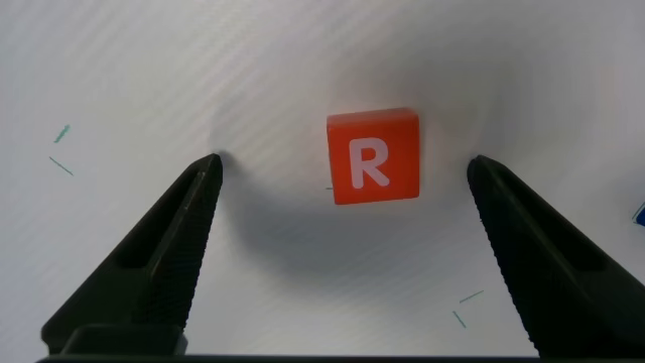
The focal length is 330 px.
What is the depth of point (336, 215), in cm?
12.6
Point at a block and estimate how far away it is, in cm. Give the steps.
Position in the image: (373, 137)
Edge pixels: (329, 160), (420, 151)
Size in the image = sqrt((420 - 329)^2 + (160 - 151)^2) = 91 px
Real size: about 2.8 cm
Depth = focal length * real size / size in the image = 330 * 2.8 / 91 = 10.2 cm
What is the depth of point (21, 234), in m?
0.139
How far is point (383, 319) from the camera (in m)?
0.146
